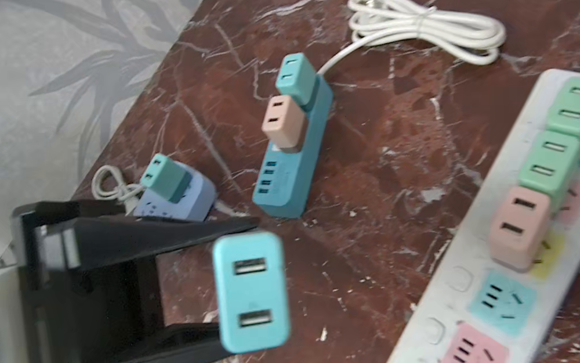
Give me the range from the camera to the point at <455, 273>.
1. 12.2 cm 2. 46.9 cm 3. 19.1 cm 4. 29.9 cm
4
Give me the range from the camera to the lavender socket @ <173, 193>.
1. 47.7 cm 2. 69.1 cm 3. 32.8 cm 4. 22.6 cm
1
Give me the range from the camera to the teal strip @ <294, 161>.
1. 68.7 cm 2. 42.5 cm
2
Give me the range from the camera to the point at <86, 216>.
1. 29.4 cm 2. 11.4 cm 3. 18.3 cm 4. 47.3 cm
3
Give me the range from the camera to the point at <465, 242>.
1. 49.2 cm 2. 30.6 cm
2
Give me the range from the camera to the point at <500, 35>.
1. 68.4 cm 2. 38.2 cm 3. 21.4 cm
2
Tell me: the point at <79, 49> or the point at <351, 15>, which is nearer the camera?
1. the point at <351, 15> 2. the point at <79, 49>
1
Can you measure the point at <465, 242> to the teal strip @ <294, 161>?
1. 19.0 cm 2. 161.9 cm 3. 79.2 cm 4. 38.8 cm
1
